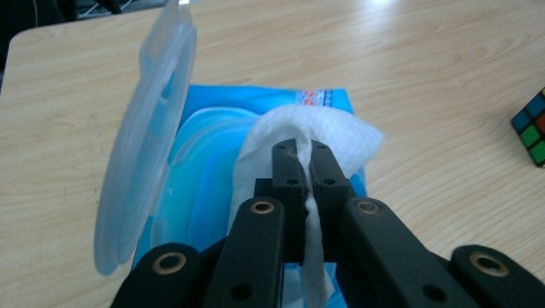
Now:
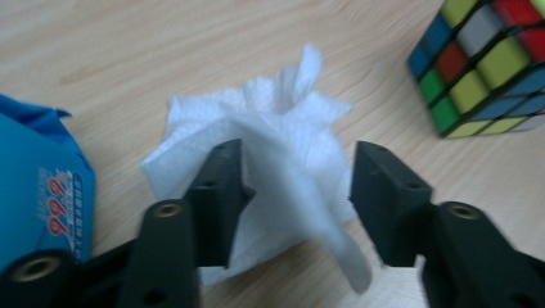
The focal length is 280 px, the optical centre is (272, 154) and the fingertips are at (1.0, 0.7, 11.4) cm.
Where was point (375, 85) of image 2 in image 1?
[490, 131]
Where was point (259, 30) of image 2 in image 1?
[411, 90]
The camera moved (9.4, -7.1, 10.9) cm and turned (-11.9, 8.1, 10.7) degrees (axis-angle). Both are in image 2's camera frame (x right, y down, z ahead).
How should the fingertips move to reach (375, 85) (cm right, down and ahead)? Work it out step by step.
In image 1: (490, 131)
Lens distortion: small
Corrected for the turn = (490, 131) rotated by (11.9, -8.1, -10.7) degrees = (429, 40)
Disparity in x = 429 − 375 = 54 px
Pixels from centre = 429 − 272 = 157 px
Depth = (focal length × move right − pixels from centre × move ahead) / disparity = (280 × 9.4 − 157 × 10.9) / 54 = (2632 − 1711.3) / 54 = 920.7 / 54 = 17.1 cm
Right of the camera = (x − centre x) × depth / focal length = (375 − 272) × 17.1 / 280 = 6.3 cm
Down from the camera = (y − centre y) × depth / focal length = (85 − 154) × 17.1 / 280 = -4.2 cm
Offset = (right, down, depth) − fingertips = (6.3, -4.2, 17.1) − (1.0, 0.7, 11.4) = (5.3, -4.9, 5.7) cm
Between the fingers? no
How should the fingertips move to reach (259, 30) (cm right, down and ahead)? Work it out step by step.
In image 1: (411, 90)
Lens distortion: small
Corrected for the turn = (411, 90) rotated by (11.9, -8.1, -10.7) degrees = (354, 8)
Disparity in x = 354 − 259 = 95 px
Pixels from centre = 354 − 272 = 82 px
Depth = (focal length × move right − pixels from centre × move ahead) / disparity = (280 × 9.4 − 82 × 10.9) / 95 = (2632 − 893.8) / 95 = 1738.2 / 95 = 18.3 cm
Right of the camera = (x − centre x) × depth / focal length = (259 − 272) × 18.3 / 280 = -0.8 cm
Down from the camera = (y − centre y) × depth / focal length = (30 − 154) × 18.3 / 280 = -8.1 cm
Offset = (right, down, depth) − fingertips = (-0.8, -8.1, 18.3) − (1.0, 0.7, 11.4) = (-1.8, -8.8, 6.9) cm
Between the fingers? no
